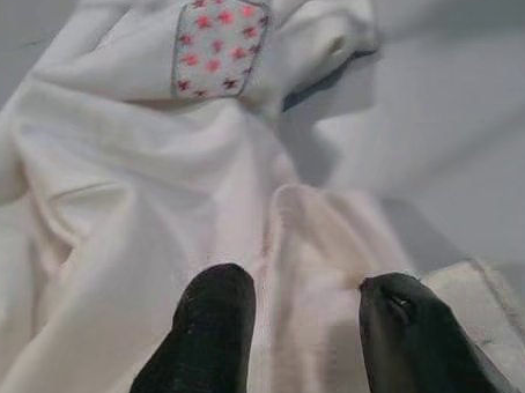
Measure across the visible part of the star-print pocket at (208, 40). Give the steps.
True span ≈ 3.5 cm
Endpoints: (175, 38), (263, 44)
Span in the image = √((263 - 175)² + (44 - 38)²) = 88 px
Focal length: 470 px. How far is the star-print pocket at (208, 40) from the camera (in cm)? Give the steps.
Distance from the camera = focal length · true span / span in the image = 470 · 3.5 / 88 = 18.7 cm
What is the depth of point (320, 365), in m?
0.122
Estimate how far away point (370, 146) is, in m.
0.211
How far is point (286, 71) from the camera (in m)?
0.210
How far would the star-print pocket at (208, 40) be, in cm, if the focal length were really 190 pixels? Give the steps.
Distance from the camera = focal length · true span / span in the image = 190 · 3.5 / 88 = 7.6 cm
